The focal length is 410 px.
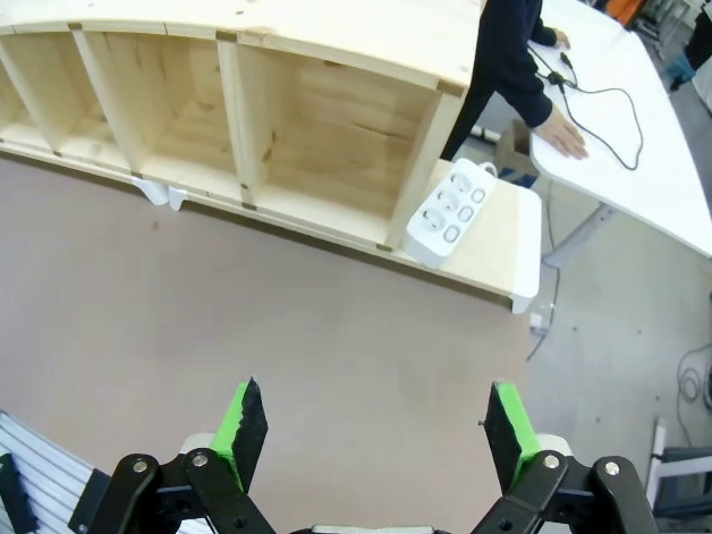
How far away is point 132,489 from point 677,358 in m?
2.40

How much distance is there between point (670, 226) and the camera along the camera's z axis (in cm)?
75.9

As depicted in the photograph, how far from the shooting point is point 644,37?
3.44 m

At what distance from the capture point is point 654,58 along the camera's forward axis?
3222 millimetres

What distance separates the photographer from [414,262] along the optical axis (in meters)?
0.55

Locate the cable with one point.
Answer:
(640, 137)

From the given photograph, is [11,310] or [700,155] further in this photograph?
[700,155]

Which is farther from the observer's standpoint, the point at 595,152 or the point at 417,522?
the point at 595,152

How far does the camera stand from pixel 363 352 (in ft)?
1.77

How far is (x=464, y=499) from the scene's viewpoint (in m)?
0.47

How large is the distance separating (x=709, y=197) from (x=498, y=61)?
2.90 meters

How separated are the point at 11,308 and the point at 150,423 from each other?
312mm

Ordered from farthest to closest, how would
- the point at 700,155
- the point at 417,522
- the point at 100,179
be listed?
the point at 700,155 > the point at 100,179 > the point at 417,522

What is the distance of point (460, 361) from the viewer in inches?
21.71

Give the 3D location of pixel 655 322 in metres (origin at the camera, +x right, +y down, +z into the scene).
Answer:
(1.574, 0.280, 1.733)

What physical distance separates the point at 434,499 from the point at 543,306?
141.5 cm

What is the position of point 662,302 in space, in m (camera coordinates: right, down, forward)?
(1.679, 0.179, 1.797)

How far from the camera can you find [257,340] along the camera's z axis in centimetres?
52.6
